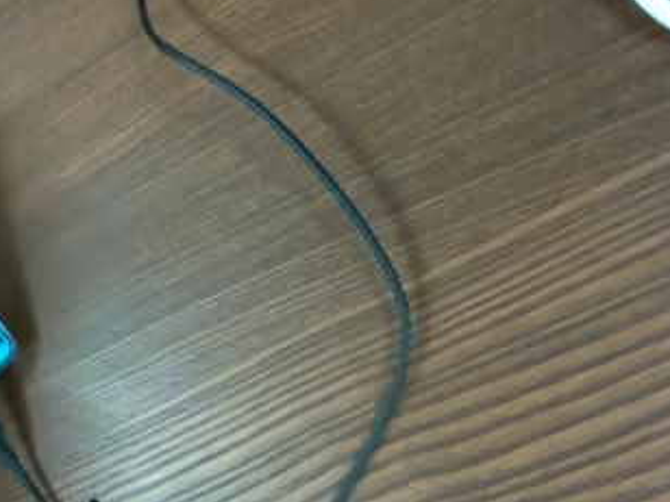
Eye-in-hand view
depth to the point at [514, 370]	26.9 centimetres
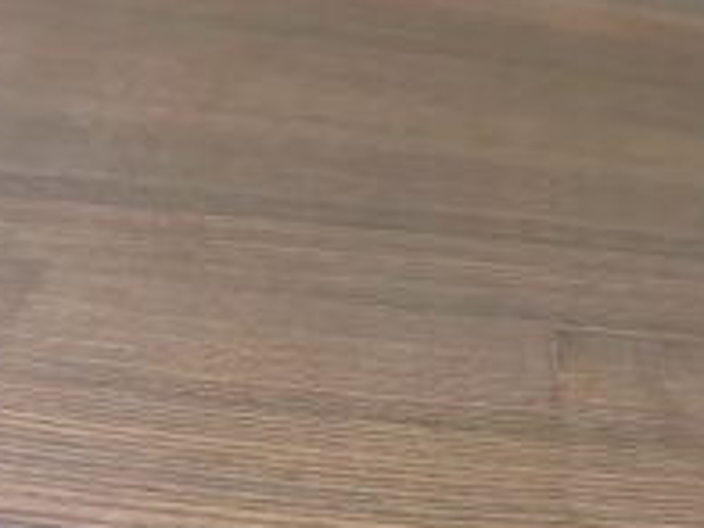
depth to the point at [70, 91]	47.1 centimetres
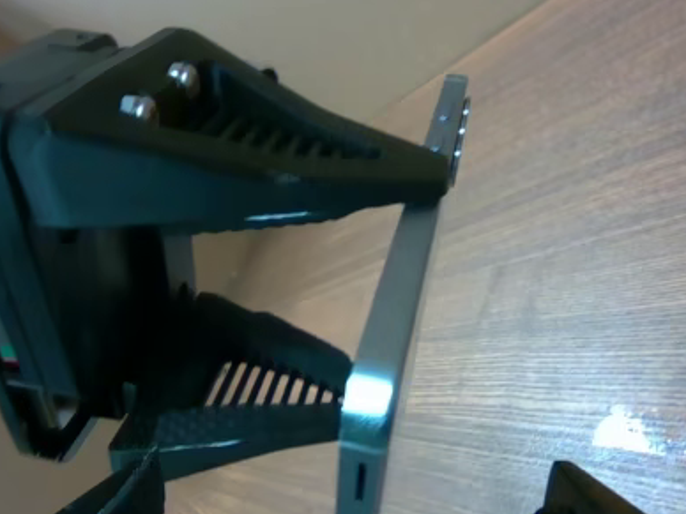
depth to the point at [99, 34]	14.3 centimetres
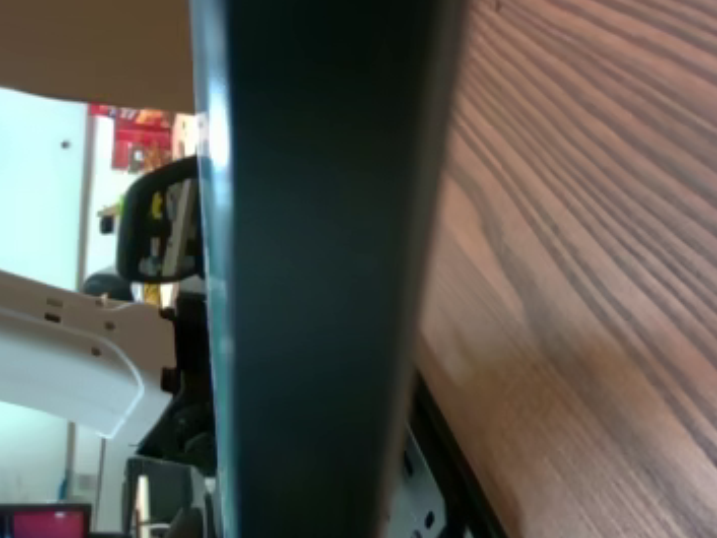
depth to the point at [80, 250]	210.1 centimetres
